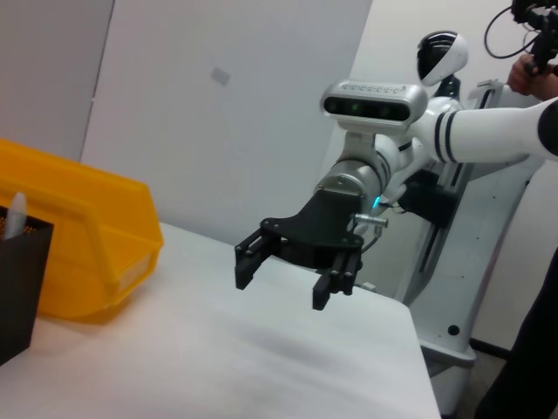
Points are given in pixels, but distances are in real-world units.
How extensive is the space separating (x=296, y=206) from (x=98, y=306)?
461 millimetres

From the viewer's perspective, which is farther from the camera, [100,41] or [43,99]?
[100,41]

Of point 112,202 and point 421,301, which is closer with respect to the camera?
point 112,202

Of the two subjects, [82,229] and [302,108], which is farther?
[302,108]

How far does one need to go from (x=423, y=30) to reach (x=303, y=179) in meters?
1.87

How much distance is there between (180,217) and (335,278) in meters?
0.54

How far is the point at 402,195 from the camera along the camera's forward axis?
6.549 feet

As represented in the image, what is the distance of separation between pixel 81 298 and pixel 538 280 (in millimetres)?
2752

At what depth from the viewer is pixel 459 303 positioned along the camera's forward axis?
199.5 centimetres

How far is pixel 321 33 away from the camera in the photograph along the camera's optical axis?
847 millimetres

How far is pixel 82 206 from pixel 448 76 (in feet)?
5.83

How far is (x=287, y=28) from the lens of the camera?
849 mm

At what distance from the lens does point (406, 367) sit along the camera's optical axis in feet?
2.02

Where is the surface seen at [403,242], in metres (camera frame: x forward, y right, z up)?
(2.582, 0.631, -0.147)

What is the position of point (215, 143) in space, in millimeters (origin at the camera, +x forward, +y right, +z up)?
(890, -96, 115)

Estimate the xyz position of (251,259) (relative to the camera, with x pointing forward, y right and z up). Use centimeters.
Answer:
(44.4, -1.8, -4.0)

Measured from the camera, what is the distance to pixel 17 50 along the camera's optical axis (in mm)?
667

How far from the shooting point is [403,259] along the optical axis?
2.59 m

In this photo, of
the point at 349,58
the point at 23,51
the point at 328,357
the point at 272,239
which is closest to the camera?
the point at 272,239

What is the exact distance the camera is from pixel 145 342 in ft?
1.65

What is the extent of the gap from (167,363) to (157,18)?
0.60m

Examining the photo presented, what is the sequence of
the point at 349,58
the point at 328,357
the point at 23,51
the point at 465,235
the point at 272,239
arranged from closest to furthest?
the point at 272,239 < the point at 328,357 < the point at 23,51 < the point at 349,58 < the point at 465,235

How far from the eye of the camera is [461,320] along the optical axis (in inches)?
78.84
